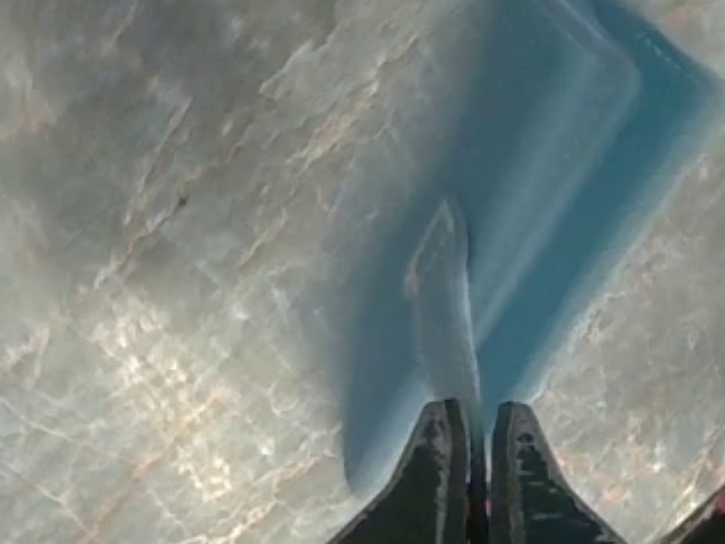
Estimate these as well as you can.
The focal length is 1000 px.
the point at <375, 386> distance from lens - 31.5 centimetres
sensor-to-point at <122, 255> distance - 26.6 centimetres
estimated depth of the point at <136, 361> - 27.4 centimetres
